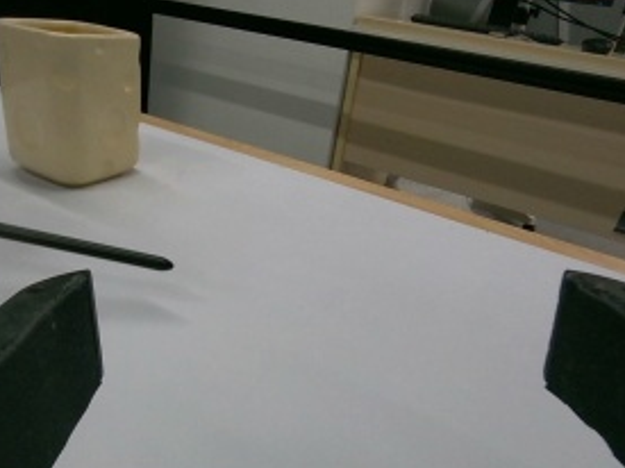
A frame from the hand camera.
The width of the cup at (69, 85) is 9.7 cm.
